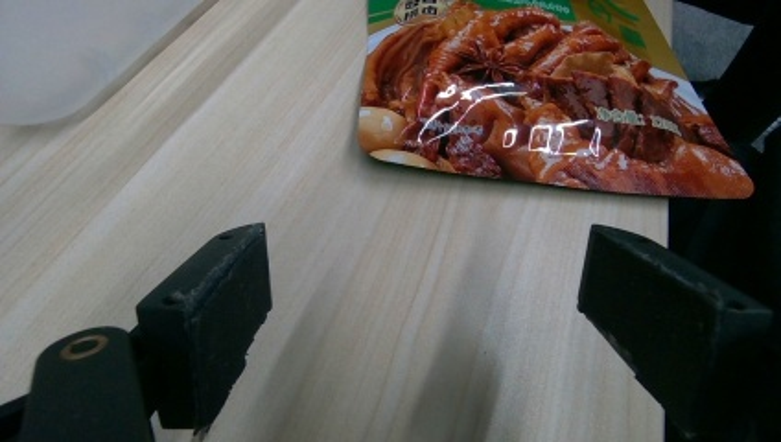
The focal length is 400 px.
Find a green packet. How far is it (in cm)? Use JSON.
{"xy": [533, 91], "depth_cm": 16.8}
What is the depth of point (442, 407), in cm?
11.6
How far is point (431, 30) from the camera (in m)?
0.177
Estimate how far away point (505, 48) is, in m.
0.178
